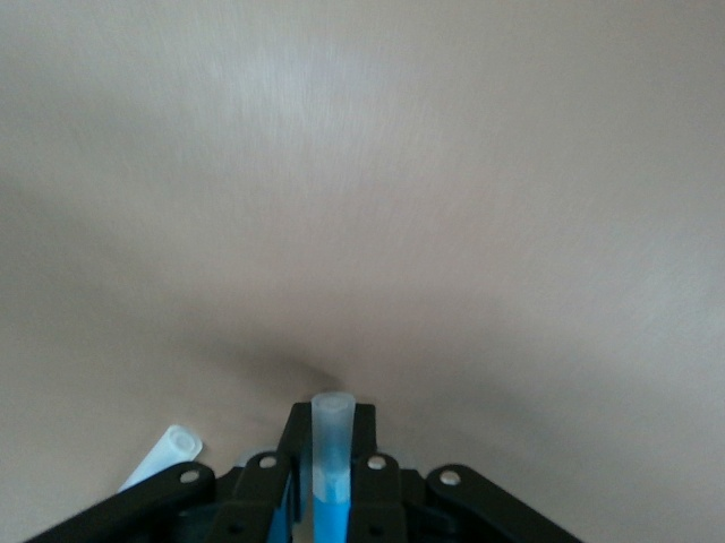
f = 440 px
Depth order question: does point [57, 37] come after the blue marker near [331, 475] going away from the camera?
Yes
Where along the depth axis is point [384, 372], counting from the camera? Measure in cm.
17.4 cm
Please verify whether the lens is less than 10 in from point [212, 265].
Yes
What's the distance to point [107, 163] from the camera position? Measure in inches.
6.6 in
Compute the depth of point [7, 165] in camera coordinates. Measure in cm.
16.8 cm
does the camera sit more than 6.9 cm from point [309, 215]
Yes
